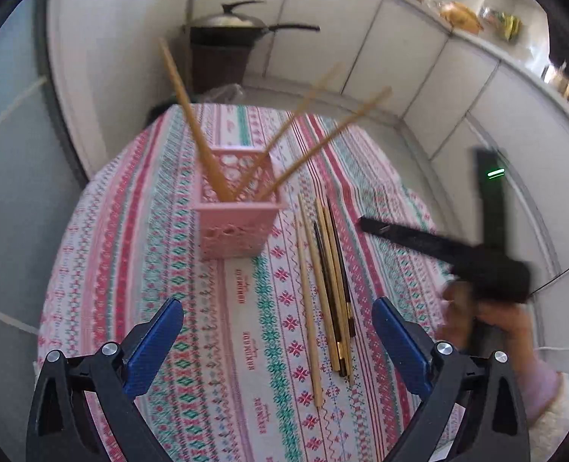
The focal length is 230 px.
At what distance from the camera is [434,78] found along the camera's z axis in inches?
32.07

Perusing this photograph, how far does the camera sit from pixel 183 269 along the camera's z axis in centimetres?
23.5

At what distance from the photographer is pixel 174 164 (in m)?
0.31

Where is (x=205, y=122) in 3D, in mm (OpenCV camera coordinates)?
(-142, -198, 374)

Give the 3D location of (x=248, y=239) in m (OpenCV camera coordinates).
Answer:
(-0.034, 0.008, 0.220)

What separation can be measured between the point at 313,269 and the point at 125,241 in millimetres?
229

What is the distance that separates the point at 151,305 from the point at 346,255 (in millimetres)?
240

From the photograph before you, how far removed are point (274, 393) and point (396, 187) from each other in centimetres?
38.3

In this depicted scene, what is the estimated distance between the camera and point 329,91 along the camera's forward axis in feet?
3.43

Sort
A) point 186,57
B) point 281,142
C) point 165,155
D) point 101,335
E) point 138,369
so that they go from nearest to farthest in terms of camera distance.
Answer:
point 138,369
point 101,335
point 165,155
point 281,142
point 186,57

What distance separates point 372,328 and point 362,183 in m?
0.23

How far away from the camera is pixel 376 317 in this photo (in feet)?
0.33

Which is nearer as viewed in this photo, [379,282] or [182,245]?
[182,245]

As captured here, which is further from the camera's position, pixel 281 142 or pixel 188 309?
pixel 281 142

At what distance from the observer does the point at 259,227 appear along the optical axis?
0.674 ft

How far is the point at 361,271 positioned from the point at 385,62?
1133 mm

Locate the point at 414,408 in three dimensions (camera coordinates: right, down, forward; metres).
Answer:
(0.166, 0.221, 0.195)

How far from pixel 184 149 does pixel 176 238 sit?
0.525ft

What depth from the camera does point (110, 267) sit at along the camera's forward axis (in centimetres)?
21.0

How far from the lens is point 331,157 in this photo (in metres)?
0.39

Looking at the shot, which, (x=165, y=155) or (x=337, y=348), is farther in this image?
(x=165, y=155)

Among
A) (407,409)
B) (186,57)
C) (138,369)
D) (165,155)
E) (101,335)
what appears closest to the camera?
(138,369)

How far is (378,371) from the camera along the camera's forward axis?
21.8 cm
